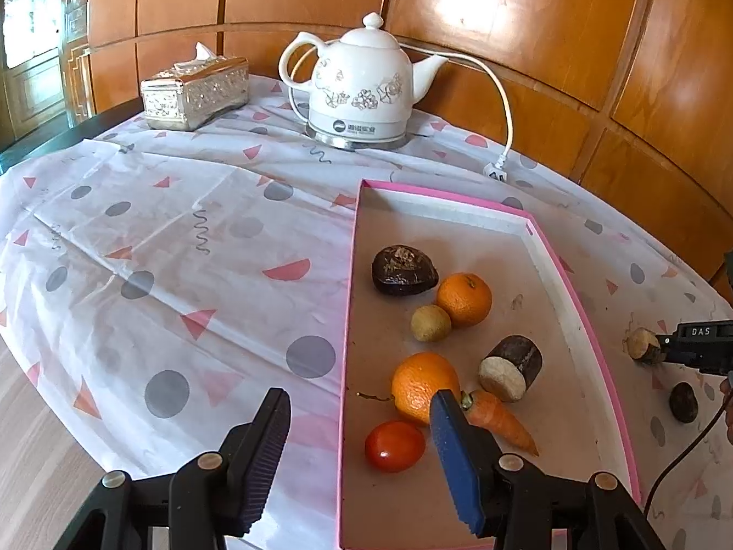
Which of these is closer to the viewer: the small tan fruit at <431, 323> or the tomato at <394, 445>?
The tomato
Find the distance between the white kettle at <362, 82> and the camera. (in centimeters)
35.5 cm
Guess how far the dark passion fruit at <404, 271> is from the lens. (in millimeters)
234 mm
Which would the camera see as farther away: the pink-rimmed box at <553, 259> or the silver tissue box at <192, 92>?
The silver tissue box
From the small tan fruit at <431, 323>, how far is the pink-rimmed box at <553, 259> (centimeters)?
15.9 cm
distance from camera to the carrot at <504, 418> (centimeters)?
17.5 cm
